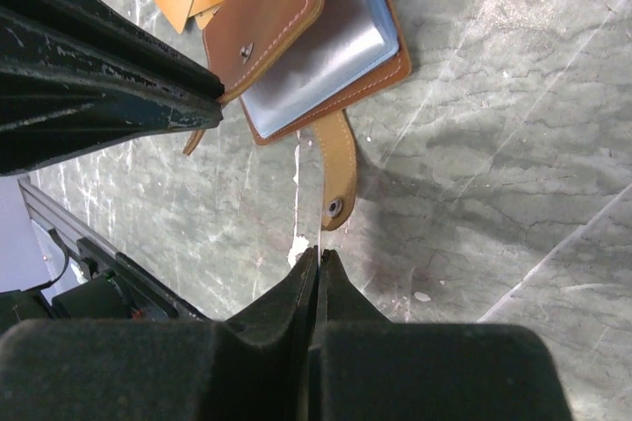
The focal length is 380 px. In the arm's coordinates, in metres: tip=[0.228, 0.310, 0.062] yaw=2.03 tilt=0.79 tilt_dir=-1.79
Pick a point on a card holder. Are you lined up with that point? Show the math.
Card holder: pixel (255, 28)
Where the gripper would land if lowered straight down: (388, 214)
Gap right in the image ~ -0.032 m
Gap up in the image ~ 0.082 m
Image right, in the arm's axes = (cos(yaw), sin(yaw)) = (cos(2.03), sin(2.03)) = (-0.443, 0.896)
Image up, in the arm's axes = (-sin(yaw), cos(yaw)) = (-0.896, -0.443)
Move = gap right * image right + gap up * image up = -0.032 * (-0.443, 0.896) + 0.082 * (-0.896, -0.443) = (-0.059, -0.065) m
New position = tip + move = (0.228, 0.310) + (-0.059, -0.065) = (0.169, 0.245) m
Length of the move = sqrt((-0.059)**2 + (-0.065)**2) = 0.088 m
Lined up (within 0.02 m)? 0.088 >= 0.02, so no
